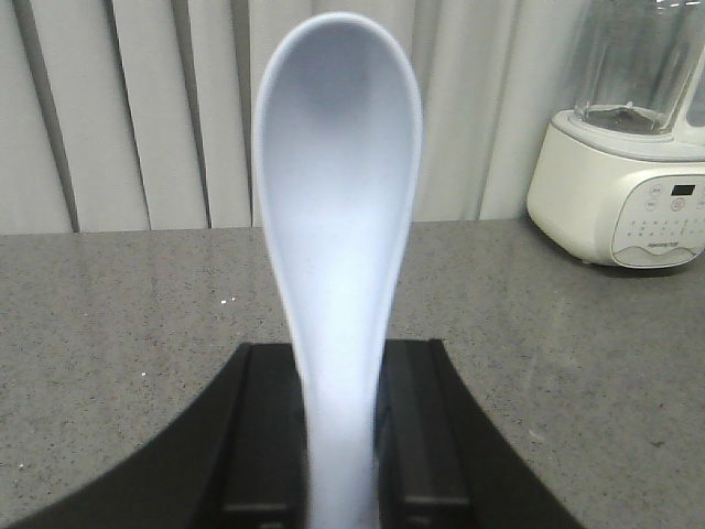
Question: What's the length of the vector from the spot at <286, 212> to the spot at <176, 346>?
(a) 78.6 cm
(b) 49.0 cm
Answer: (b) 49.0 cm

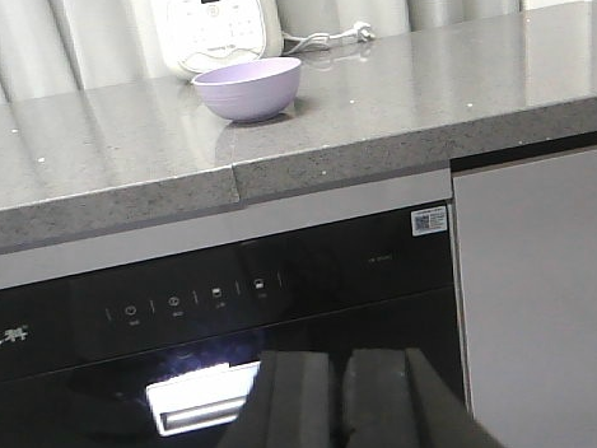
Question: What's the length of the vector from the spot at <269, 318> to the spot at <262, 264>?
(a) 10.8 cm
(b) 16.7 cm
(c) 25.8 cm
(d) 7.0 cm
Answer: (d) 7.0 cm

